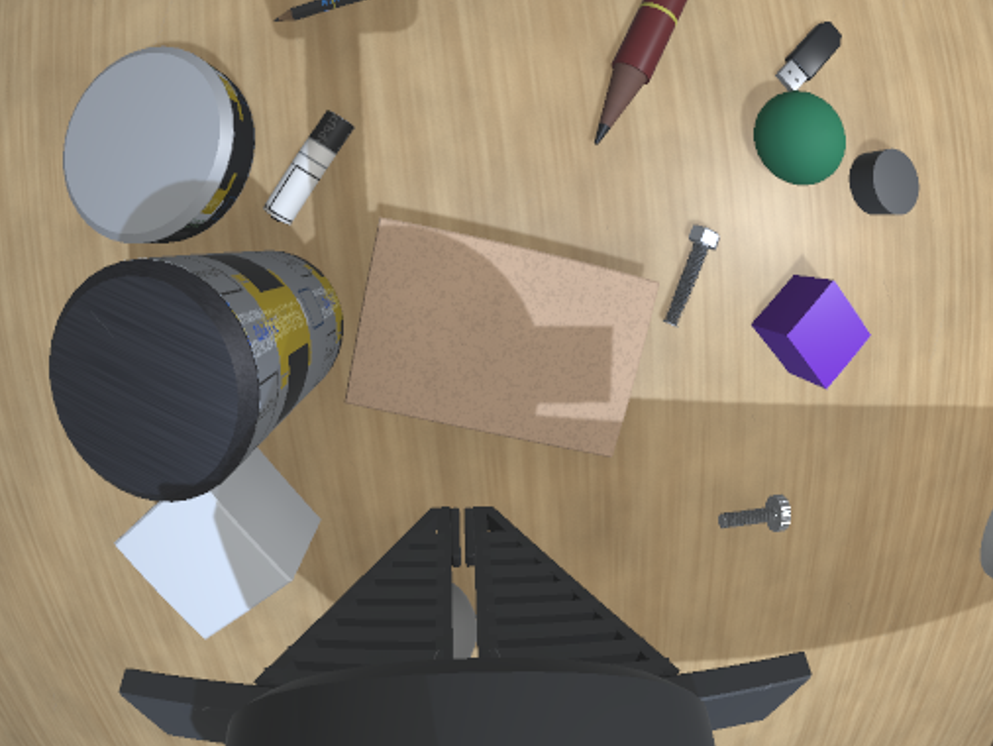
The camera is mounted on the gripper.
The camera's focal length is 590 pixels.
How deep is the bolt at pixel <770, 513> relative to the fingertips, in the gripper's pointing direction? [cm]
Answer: 7.4 cm
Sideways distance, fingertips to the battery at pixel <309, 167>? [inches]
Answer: 2.3 in to the left
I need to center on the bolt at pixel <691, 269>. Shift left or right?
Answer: right
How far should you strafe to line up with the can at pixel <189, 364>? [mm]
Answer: 66 mm to the left
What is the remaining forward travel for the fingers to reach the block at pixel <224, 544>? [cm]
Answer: 4.3 cm
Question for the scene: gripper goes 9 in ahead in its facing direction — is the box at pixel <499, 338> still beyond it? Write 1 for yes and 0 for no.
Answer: 0
